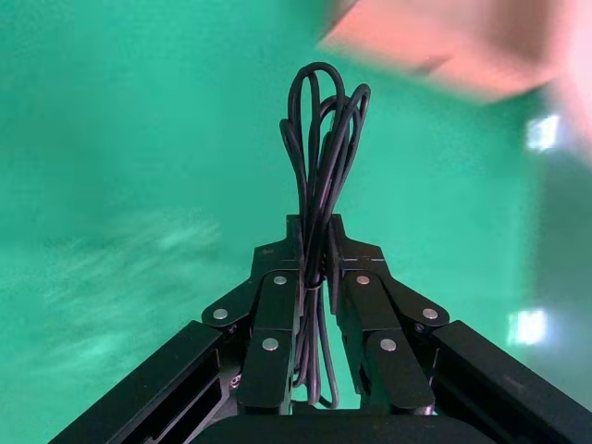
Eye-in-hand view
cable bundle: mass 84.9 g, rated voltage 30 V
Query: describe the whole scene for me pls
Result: A black two-jaw gripper reaches up from the bottom of the frame, with a folded bundle of black cable held between its jaws. Behind it is a blurry green surface with some bright reflections on the right. A blurred pinkish-orange object sits in the upper right corner.
Query: Does the camera see the spot at pixel 8,132 from a shorter distance than the spot at pixel 563,212? Reply YES or NO.
Result: YES
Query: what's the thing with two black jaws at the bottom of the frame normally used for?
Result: It's a gripper, used to grasp and hold objects so they can be picked up and moved.
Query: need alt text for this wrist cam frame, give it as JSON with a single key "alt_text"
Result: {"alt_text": "Black robot gripper holding a bundled black cable above a blurry green surface"}
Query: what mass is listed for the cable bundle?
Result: 84.9 g
Query: Tell me if the point at 462,46 is nearer to the camera than 0.2 meters. Reply YES or NO.
Result: NO
